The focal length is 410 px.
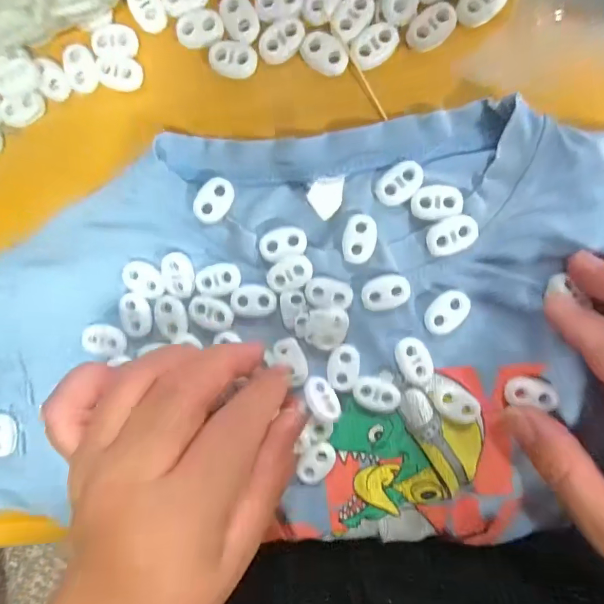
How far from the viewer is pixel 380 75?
18.3cm

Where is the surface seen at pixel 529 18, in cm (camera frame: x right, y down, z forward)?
(9.2, -11.5, 16.5)

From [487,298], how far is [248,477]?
0.422 feet

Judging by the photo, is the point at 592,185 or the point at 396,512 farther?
the point at 396,512

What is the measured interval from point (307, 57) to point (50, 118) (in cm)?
13.0

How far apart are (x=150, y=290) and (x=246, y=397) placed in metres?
0.08

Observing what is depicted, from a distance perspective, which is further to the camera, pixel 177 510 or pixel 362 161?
pixel 362 161

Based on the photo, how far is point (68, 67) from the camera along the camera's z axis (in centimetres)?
19.4

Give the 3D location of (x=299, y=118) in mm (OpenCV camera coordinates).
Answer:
(-1, -87, 192)

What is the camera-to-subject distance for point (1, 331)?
20.9cm

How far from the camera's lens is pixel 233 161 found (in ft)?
0.63

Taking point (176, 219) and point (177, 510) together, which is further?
point (176, 219)

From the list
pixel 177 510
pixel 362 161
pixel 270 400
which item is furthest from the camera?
pixel 362 161

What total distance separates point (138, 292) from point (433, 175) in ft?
0.49

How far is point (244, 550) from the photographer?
0.16m

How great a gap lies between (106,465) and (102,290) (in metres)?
0.09

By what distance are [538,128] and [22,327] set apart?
25.9 centimetres

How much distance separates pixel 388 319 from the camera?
19.2 cm

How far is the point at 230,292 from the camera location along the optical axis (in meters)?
0.19

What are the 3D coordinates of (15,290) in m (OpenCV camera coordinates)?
(-0.147, -0.006, 0.208)

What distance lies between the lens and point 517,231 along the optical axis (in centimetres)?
18.1

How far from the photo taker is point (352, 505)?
7.98 inches

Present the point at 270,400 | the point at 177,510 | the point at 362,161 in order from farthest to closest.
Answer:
the point at 362,161, the point at 270,400, the point at 177,510
